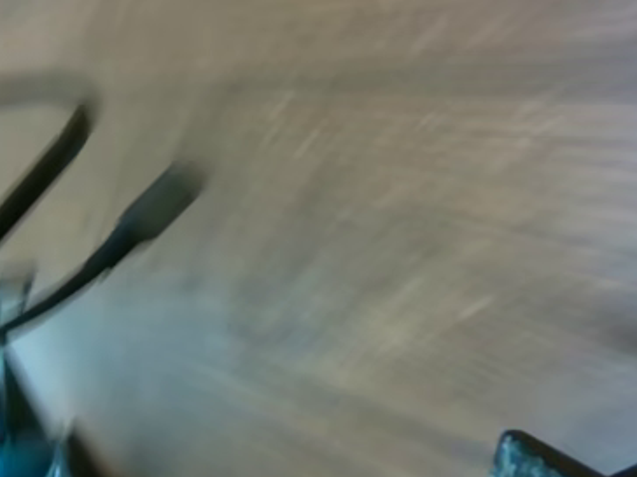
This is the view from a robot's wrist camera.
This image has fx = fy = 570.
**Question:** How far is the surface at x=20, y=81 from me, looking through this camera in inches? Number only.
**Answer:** 20.8

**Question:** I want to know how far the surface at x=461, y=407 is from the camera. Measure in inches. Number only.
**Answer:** 6.2

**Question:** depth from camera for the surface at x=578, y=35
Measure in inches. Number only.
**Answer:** 5.0

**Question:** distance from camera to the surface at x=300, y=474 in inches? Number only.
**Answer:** 8.5

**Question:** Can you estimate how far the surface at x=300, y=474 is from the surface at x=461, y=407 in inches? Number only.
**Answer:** 3.4

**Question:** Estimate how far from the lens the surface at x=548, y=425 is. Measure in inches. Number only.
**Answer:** 5.5

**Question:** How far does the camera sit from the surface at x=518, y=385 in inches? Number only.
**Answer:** 5.7

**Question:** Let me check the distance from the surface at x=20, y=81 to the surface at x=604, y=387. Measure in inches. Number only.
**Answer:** 22.3

